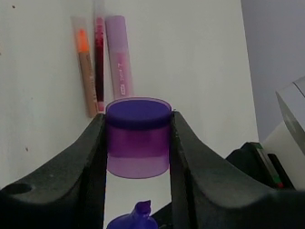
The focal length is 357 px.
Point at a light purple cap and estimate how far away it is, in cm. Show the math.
Position in the image: (138, 139)
Edge pixels: (135, 178), (140, 97)
Apparent size = √((140 - 135)² + (178 - 97)²) = 81 px
Physical size ≈ 3.3 cm
Depth = focal length · physical size / apparent size = 357 · 3.3 / 81 = 14.5 cm
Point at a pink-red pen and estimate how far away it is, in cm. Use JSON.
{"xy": [98, 51], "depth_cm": 41.8}
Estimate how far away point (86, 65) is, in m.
0.40
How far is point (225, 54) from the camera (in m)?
0.69
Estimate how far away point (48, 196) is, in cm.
6.7
